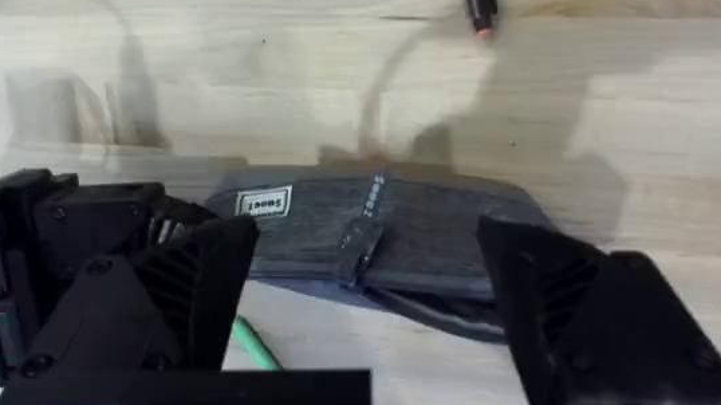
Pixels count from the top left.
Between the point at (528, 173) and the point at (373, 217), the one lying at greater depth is the point at (528, 173).
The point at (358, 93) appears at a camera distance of 31.7 centimetres.
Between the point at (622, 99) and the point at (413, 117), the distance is 12.3 centimetres.
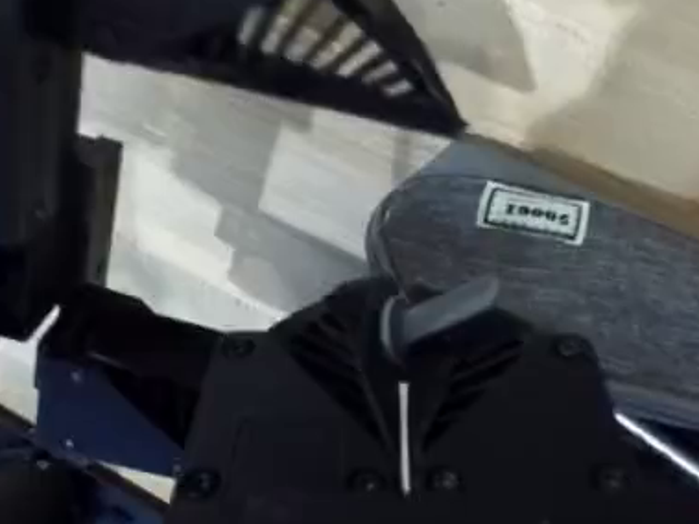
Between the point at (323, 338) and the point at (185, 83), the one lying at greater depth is the point at (185, 83).
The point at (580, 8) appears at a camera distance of 24.6 centimetres.
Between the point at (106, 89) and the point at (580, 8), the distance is 22.1 centimetres.
